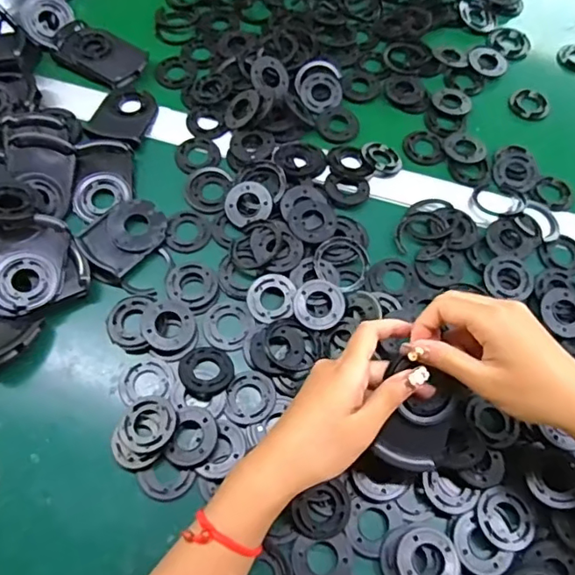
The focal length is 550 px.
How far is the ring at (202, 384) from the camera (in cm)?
45.2
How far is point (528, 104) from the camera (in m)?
0.61
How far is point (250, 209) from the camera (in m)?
0.51
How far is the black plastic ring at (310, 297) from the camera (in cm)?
46.7
